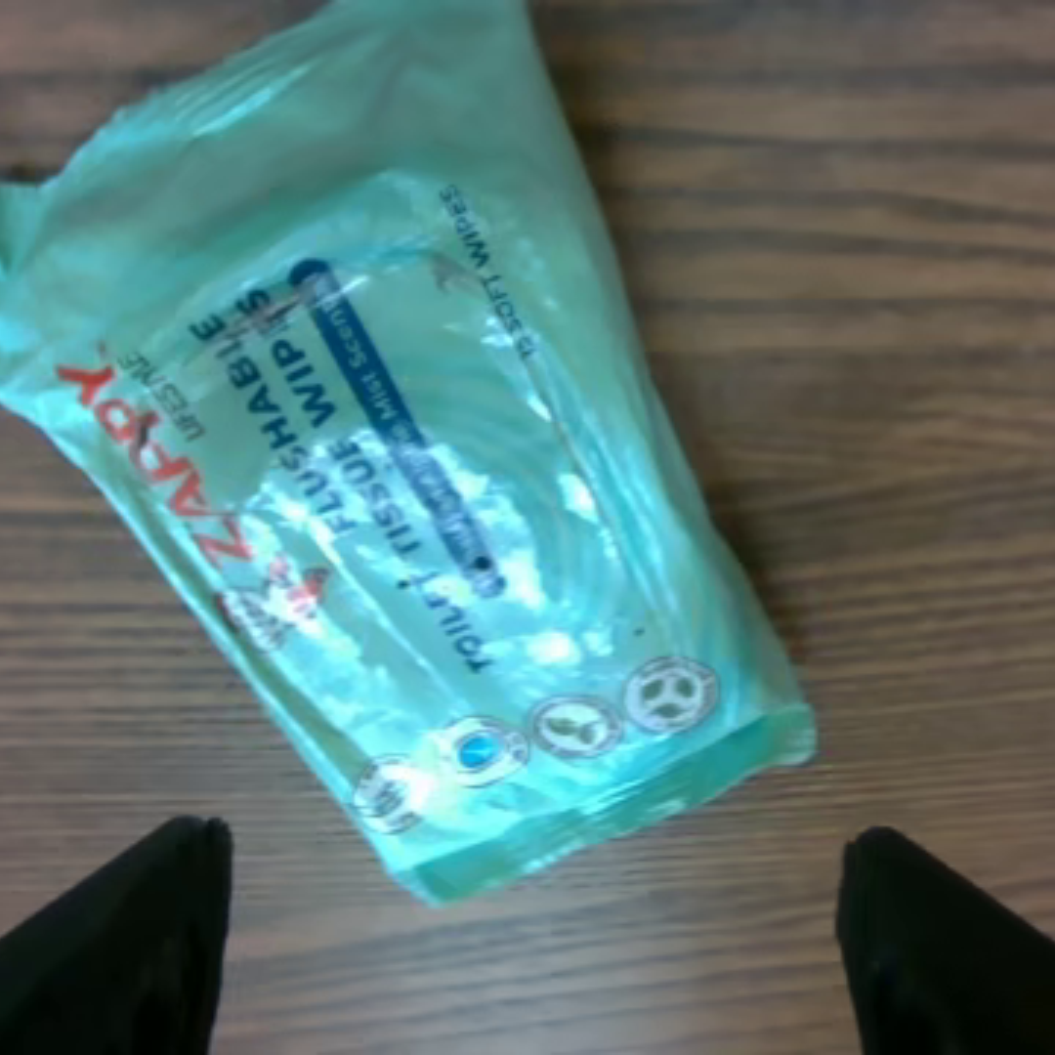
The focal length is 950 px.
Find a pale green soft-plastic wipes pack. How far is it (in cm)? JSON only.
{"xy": [294, 309], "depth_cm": 10.7}
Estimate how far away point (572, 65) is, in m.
0.118
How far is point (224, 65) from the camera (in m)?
0.109
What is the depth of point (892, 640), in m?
0.162
